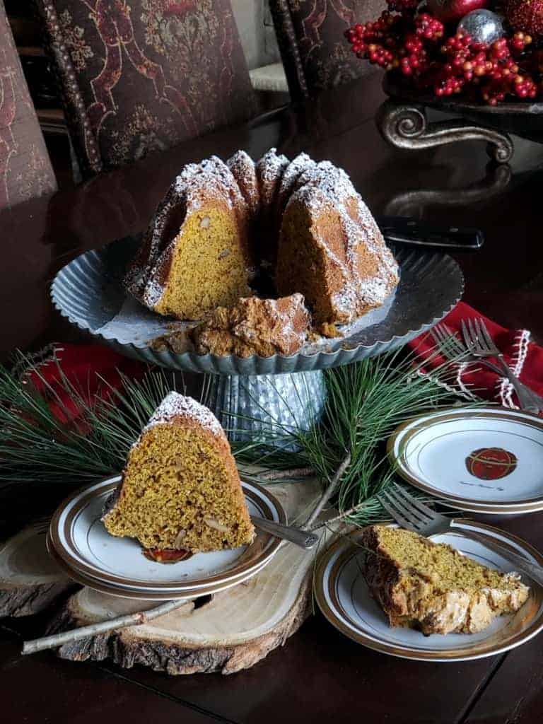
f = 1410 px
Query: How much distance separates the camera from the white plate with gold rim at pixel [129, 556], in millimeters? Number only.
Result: 1046
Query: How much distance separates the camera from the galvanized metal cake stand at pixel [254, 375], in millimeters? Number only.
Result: 1219
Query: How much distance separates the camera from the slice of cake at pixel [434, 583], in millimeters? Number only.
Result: 995
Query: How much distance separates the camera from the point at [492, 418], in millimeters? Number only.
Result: 1217
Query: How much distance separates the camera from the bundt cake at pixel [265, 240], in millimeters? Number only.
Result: 1341
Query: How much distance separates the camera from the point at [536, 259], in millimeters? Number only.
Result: 1568
